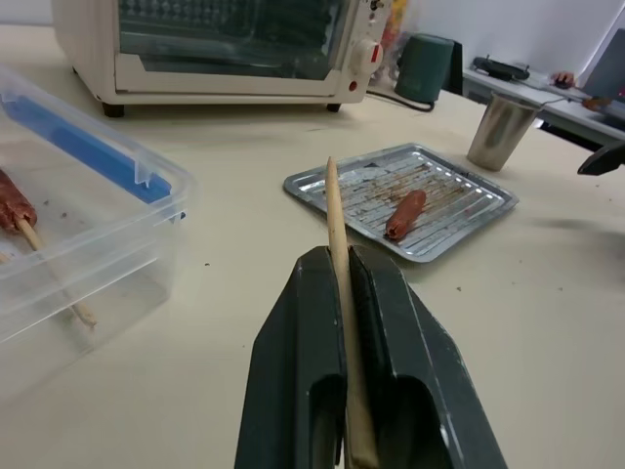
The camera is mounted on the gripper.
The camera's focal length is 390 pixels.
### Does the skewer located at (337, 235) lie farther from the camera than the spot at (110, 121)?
no

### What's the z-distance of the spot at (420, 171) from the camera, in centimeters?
42.6 cm

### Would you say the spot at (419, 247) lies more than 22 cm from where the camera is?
yes

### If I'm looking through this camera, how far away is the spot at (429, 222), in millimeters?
333 mm

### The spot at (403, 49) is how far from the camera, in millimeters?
709 mm

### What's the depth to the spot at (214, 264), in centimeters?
23.0 cm

